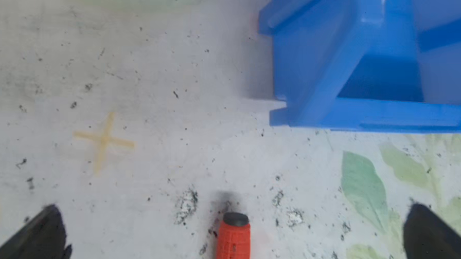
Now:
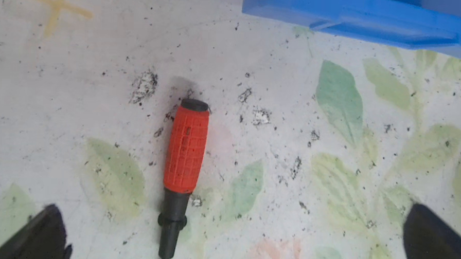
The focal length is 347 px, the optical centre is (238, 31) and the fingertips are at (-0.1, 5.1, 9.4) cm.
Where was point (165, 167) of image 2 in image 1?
out of view
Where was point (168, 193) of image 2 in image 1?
out of view
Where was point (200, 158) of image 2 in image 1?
out of view
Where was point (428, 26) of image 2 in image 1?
[435, 118]
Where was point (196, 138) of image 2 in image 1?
[242, 253]
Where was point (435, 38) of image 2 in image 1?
[442, 126]
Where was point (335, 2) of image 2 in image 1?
[355, 112]
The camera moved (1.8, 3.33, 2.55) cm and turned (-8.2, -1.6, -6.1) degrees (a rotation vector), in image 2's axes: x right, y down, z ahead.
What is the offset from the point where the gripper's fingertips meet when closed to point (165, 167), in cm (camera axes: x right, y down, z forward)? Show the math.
Match in image 1: out of view, so can't triangulate
Depth ~ 17.7 cm
Right of the camera ~ -3.7 cm
Down from the camera ~ 6.5 cm
Offset = (right, down, depth) - fingertips = (-3.7, 6.5, 17.7) - (-0.1, 5.1, 9.4) = (-3.6, 1.4, 8.3) cm
Between the fingers? no
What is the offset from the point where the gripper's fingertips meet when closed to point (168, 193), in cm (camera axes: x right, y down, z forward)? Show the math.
Match in image 1: out of view, so can't triangulate
Depth ~ 17.5 cm
Right of the camera ~ -3.5 cm
Down from the camera ~ 7.7 cm
Offset = (right, down, depth) - fingertips = (-3.5, 7.7, 17.5) - (-0.1, 5.1, 9.4) = (-3.4, 2.6, 8.1) cm
Between the fingers? no
